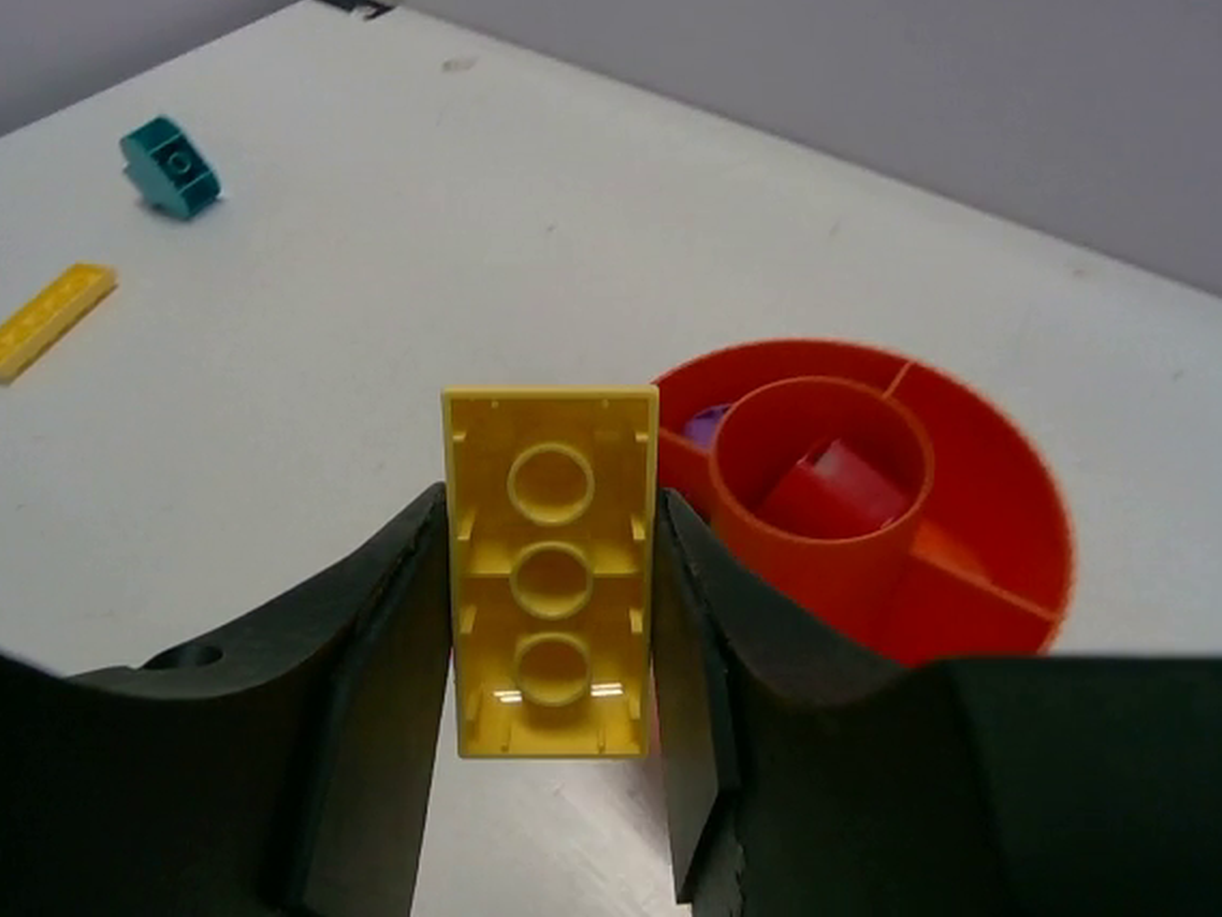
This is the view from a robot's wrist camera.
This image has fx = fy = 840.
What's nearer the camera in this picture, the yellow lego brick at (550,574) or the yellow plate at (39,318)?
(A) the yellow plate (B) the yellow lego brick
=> B
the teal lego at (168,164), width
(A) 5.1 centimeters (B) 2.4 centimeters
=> A
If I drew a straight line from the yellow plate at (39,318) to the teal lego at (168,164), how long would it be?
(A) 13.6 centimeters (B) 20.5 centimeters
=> A
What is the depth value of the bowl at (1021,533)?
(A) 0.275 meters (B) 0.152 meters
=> A
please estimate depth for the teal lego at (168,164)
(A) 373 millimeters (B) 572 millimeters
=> B
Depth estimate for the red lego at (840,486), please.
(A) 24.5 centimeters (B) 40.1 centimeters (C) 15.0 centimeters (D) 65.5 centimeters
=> A
